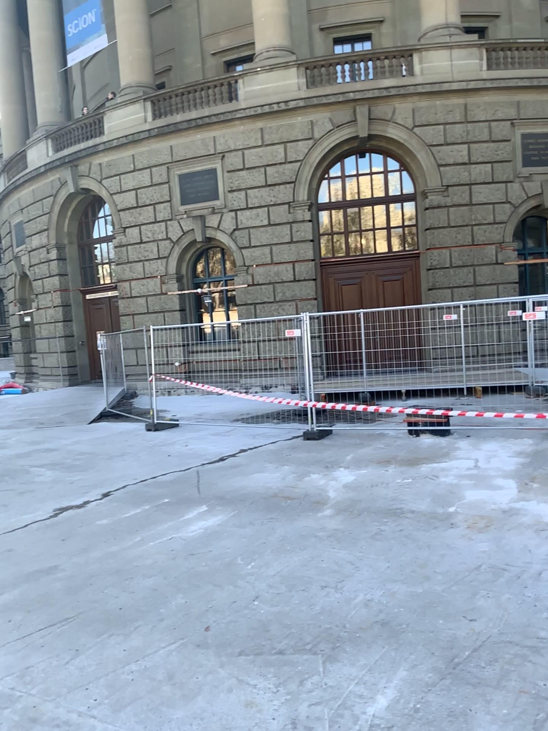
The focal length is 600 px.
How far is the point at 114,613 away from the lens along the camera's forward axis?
11.6 ft

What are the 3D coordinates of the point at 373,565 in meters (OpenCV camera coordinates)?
(0.68, 1.41, 4.09)

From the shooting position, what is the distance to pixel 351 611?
11.2ft

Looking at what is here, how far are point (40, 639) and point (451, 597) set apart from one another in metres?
2.33

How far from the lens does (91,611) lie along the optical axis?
3582mm

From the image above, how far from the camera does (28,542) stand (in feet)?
16.2

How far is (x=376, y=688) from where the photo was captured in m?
2.68

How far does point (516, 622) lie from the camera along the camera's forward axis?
3209mm

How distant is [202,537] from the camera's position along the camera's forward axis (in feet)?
15.9

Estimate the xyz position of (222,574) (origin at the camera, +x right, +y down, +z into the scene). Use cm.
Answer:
(-34, 146, 407)

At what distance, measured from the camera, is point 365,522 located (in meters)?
5.00

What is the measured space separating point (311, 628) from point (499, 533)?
6.56ft

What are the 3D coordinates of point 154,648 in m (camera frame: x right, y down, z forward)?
(-0.61, 1.50, 3.11)

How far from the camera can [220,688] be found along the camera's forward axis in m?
2.73
